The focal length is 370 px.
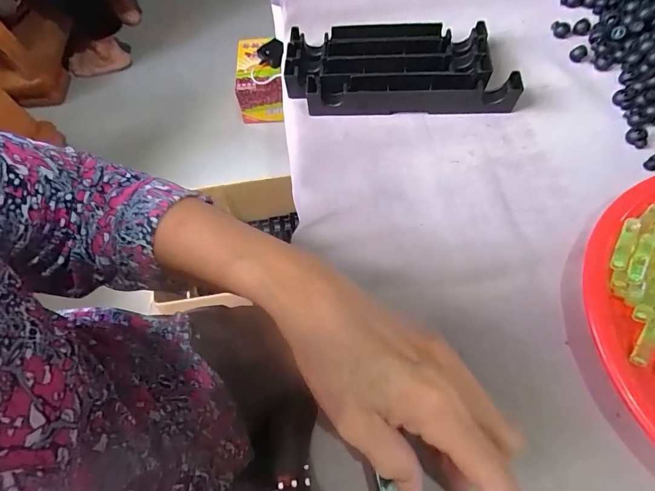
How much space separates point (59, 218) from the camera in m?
0.251

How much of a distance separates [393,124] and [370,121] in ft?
0.076

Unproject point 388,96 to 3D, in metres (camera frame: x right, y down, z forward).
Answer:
(0.057, -0.140, 0.352)

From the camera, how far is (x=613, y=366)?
0.257 meters

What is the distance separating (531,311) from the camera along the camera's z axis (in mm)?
274

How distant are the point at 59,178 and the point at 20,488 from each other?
180 millimetres

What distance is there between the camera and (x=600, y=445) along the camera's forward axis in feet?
0.791

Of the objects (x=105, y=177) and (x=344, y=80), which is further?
(x=344, y=80)

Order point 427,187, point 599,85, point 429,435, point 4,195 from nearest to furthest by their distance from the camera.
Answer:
point 429,435, point 4,195, point 427,187, point 599,85

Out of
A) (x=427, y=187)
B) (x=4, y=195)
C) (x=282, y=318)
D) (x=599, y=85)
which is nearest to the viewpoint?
(x=282, y=318)

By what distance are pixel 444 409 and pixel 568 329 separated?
0.161 metres

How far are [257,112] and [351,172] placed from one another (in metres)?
0.814

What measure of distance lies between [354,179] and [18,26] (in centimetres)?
147.4

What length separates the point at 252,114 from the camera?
108.1cm

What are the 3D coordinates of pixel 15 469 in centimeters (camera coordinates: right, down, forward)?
(-13.1, 9.4, 15.7)

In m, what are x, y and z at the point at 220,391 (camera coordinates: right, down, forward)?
(-0.083, 0.113, 0.291)

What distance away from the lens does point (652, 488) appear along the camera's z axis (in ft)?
0.751

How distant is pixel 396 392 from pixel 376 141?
0.247 metres

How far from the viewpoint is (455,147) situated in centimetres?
34.8

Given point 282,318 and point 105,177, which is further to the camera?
point 105,177

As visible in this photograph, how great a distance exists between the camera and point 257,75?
100.5 centimetres

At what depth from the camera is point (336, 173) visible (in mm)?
338

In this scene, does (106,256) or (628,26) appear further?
(628,26)
